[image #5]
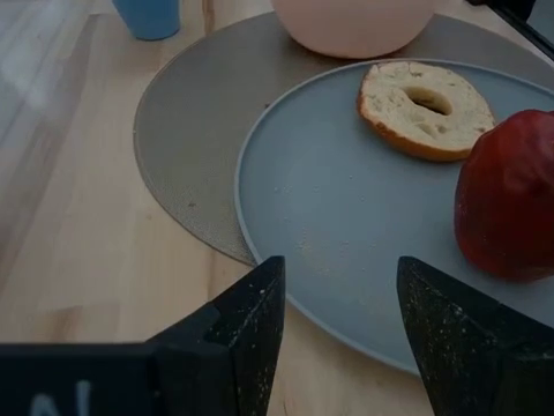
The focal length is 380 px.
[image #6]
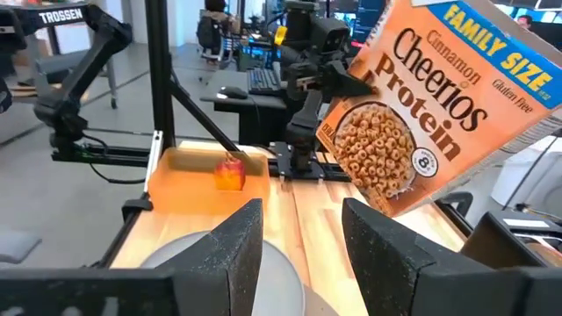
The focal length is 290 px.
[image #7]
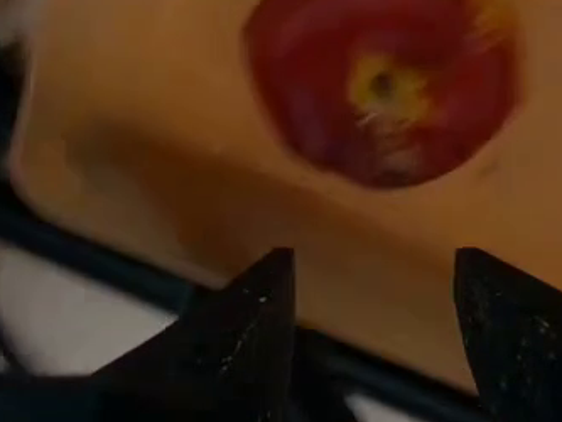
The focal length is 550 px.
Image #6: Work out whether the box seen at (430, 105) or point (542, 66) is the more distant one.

Comparing the box seen at (430, 105) with point (542, 66), the object at greater depth is the box seen at (430, 105).

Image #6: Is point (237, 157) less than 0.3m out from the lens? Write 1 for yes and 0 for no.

0

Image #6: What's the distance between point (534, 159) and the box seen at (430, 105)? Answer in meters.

From point (534, 159) to the box seen at (430, 105) it is 2.507m.

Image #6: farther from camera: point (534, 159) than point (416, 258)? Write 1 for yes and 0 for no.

1

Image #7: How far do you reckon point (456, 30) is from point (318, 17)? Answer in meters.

The Euclidean distance from point (456, 30) to point (318, 17) measures 0.033m.

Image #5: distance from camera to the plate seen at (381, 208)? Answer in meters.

The depth of the plate seen at (381, 208) is 0.232m.

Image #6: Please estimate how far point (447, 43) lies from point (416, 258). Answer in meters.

Measured point to point, point (447, 43) and point (416, 258) are 0.345m apart.

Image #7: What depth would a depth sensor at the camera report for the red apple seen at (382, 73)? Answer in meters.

The estimated depth of the red apple seen at (382, 73) from the camera is 0.126m.

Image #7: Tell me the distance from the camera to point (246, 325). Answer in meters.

The camera sees point (246, 325) at a depth of 0.072m.

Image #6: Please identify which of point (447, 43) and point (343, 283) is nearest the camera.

Of point (447, 43) and point (343, 283), the camera is closer to point (447, 43).

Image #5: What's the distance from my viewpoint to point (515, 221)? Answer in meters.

The camera sees point (515, 221) at a depth of 0.148m.

